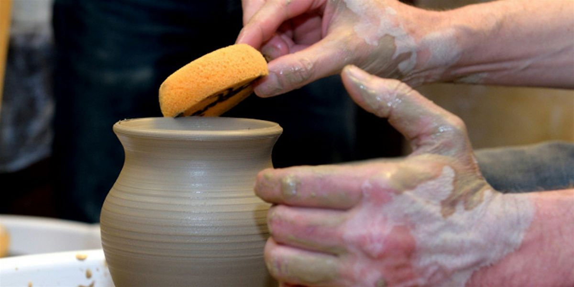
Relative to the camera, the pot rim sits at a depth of 703 mm.
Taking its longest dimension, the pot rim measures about 111 mm.
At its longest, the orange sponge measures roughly 74 mm.
